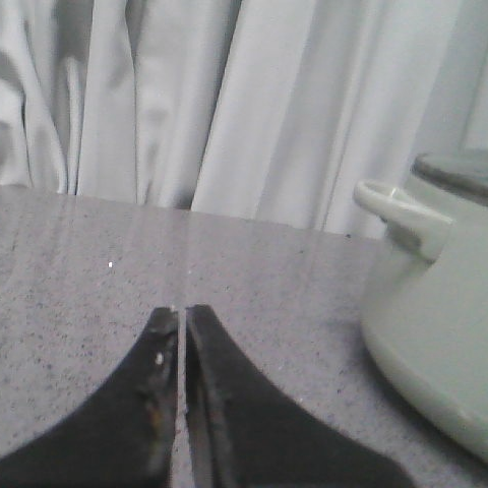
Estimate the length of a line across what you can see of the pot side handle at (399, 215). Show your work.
Real span ≈ 5.9 cm
Edges: (355, 189), (445, 242)
Apparent span = √((445 − 355)² + (242 − 189)²) = 104 px
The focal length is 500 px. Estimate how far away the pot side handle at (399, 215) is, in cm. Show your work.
Distance from the camera = focal length × real span / apparent span = 500 × 5.9 / 104 = 28.4 cm
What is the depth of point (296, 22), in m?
0.579
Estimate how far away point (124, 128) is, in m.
0.623
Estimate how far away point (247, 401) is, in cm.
7.3
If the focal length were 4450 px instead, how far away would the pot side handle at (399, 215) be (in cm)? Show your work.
Distance from the camera = focal length × real span / apparent span = 4450 × 5.9 / 104 = 252.5 cm
